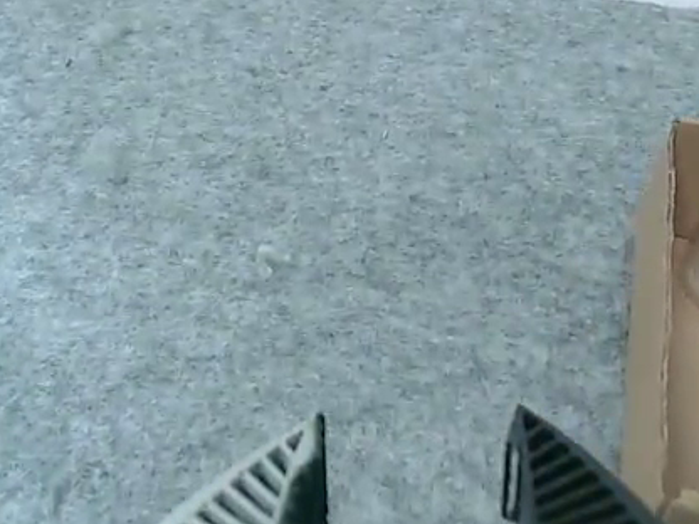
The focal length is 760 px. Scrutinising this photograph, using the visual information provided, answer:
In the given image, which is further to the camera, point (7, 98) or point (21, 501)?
point (7, 98)

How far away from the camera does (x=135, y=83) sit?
1.264ft

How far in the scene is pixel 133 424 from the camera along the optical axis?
242 mm

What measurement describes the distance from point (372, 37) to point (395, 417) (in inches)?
9.51

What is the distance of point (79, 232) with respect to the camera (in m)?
0.301

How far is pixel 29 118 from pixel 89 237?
98 mm

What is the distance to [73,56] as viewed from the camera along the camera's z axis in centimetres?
40.2

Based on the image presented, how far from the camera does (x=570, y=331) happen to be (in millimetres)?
261

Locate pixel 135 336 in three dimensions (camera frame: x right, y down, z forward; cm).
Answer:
(-7.3, 2.6, 26.5)

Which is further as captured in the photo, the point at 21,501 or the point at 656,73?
the point at 656,73

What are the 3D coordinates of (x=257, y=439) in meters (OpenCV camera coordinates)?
(-0.028, 0.054, 0.232)

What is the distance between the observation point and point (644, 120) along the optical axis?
36.0 cm

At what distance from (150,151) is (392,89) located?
117 millimetres

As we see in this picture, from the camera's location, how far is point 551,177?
12.81 inches

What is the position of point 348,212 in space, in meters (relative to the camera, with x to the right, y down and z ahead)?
(0.000, -0.020, 0.310)

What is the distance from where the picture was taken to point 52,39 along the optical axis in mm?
413

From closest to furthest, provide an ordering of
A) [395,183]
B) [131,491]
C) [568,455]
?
[568,455]
[131,491]
[395,183]

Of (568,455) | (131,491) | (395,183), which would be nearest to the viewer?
(568,455)

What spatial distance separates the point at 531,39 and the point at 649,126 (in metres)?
0.084

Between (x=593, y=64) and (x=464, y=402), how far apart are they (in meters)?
0.228

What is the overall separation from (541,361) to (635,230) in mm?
75

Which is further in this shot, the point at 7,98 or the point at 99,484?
the point at 7,98

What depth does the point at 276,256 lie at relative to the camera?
291 mm
